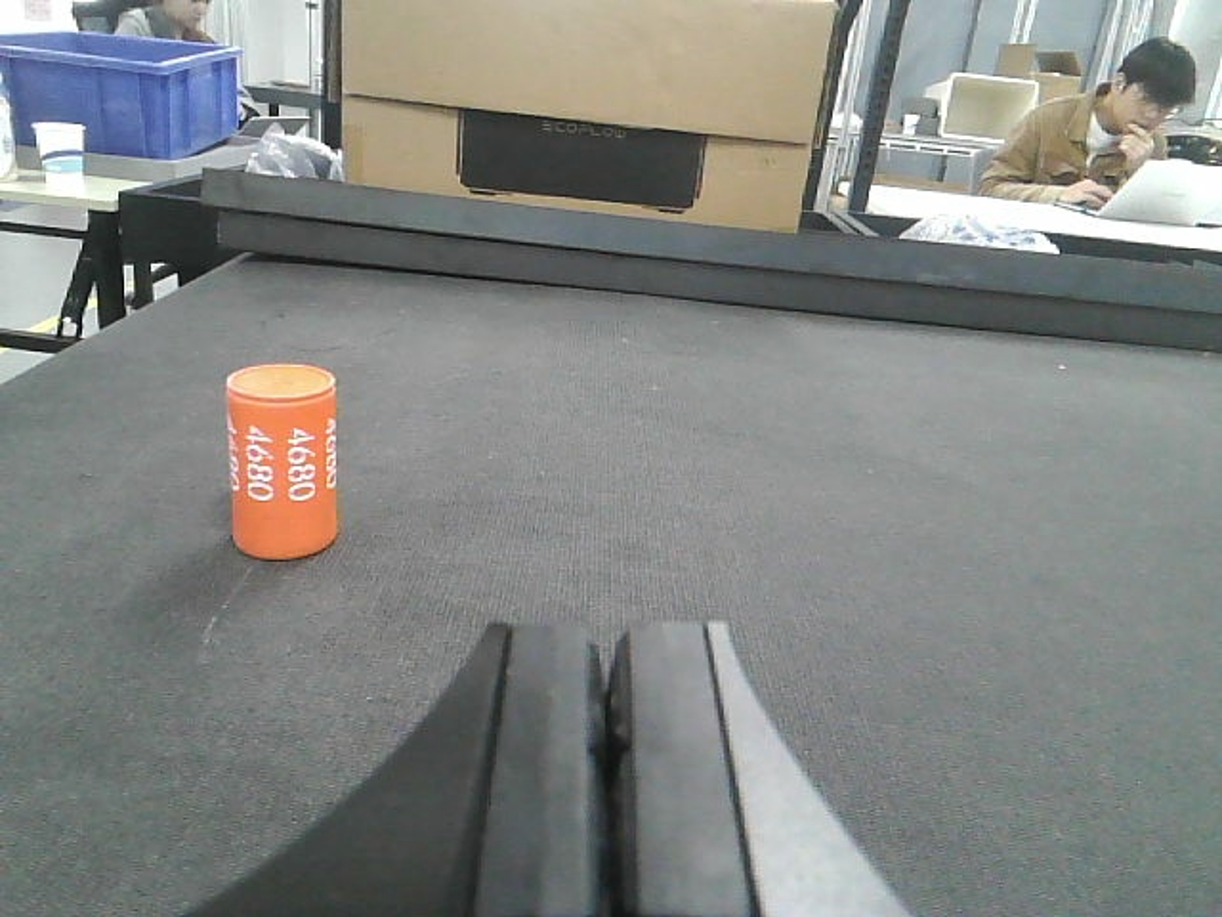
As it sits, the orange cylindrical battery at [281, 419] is 7.8 centimetres tall.
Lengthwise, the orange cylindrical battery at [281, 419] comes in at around 8.4 centimetres.
